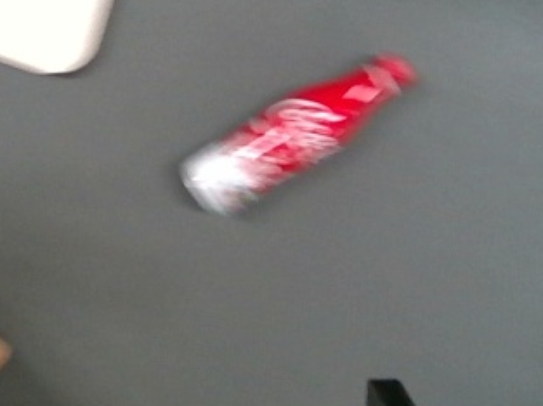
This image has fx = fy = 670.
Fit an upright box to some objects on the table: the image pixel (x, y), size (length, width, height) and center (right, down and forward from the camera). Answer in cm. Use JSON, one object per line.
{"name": "red soda bottle", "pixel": [294, 134], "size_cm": [20.3, 5.7, 2.8], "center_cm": [2.2, -5.9, 55.0]}

